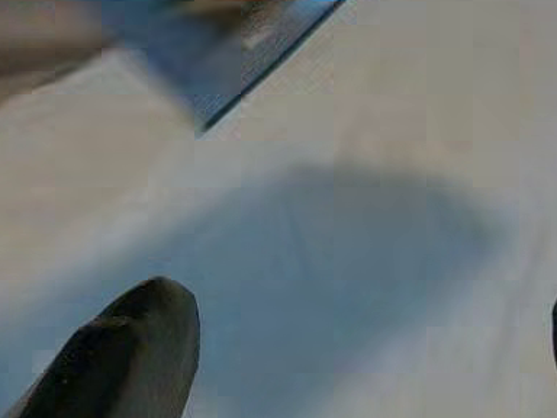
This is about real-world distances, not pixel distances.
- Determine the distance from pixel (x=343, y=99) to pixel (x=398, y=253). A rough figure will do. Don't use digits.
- Twenty centimetres.
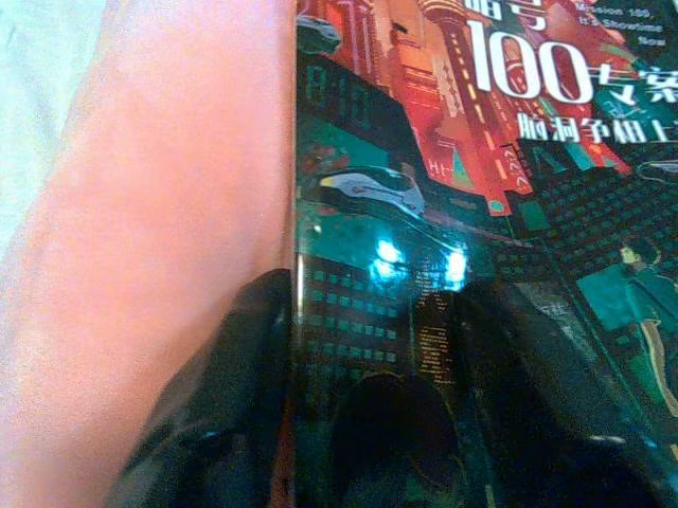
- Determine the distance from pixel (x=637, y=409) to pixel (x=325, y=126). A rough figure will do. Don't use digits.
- Ten centimetres.
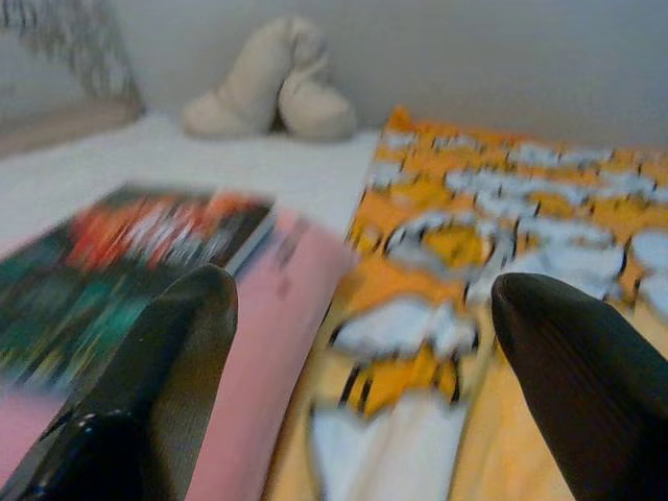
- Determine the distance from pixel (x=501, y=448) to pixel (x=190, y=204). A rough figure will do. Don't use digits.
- Twenty-nine centimetres.
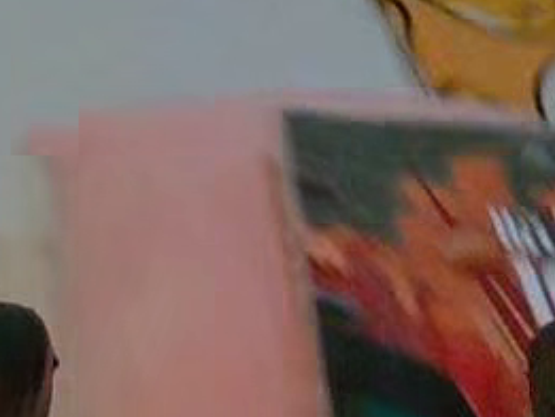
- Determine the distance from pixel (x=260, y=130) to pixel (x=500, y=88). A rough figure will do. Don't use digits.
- Thirty-four centimetres.
